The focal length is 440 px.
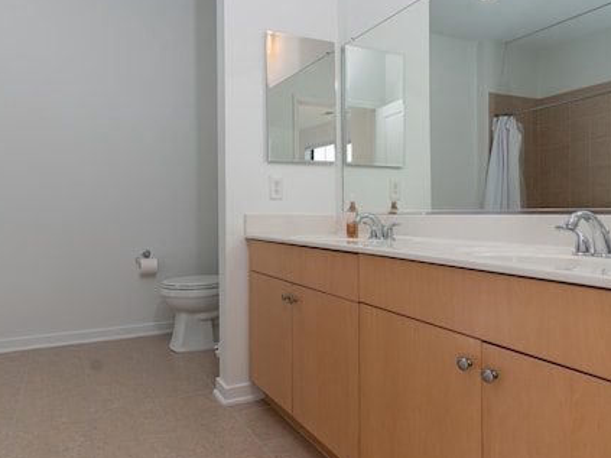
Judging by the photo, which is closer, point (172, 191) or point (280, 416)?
point (280, 416)

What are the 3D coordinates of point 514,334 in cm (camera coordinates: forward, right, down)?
(90, 41, 20)

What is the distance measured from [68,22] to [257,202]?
203 cm

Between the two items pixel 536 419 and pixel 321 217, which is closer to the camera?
pixel 536 419

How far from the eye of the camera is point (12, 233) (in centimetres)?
279

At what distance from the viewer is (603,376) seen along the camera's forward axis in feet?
2.49

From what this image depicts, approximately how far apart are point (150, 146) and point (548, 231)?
8.71ft

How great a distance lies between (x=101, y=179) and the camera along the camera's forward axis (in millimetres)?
3031

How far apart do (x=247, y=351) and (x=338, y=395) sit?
803 millimetres

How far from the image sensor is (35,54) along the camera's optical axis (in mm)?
2798

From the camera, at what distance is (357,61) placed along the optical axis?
2.19 meters

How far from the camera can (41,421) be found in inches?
74.7

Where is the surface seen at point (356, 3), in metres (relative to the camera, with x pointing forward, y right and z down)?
(2.16, 0.25, -1.12)

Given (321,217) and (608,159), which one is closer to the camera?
(608,159)

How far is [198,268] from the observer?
3379mm

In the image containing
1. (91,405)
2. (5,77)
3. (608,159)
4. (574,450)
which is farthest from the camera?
(5,77)

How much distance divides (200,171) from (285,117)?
4.48ft

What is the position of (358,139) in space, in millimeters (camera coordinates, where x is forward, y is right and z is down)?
(2224, 264, -453)

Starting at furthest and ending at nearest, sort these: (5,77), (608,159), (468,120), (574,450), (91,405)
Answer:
(5,77) > (91,405) > (468,120) > (608,159) > (574,450)

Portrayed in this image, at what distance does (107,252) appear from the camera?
3.07 meters

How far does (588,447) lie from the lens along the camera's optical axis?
779 millimetres

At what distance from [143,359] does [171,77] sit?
1997 millimetres

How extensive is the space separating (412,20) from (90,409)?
2226mm
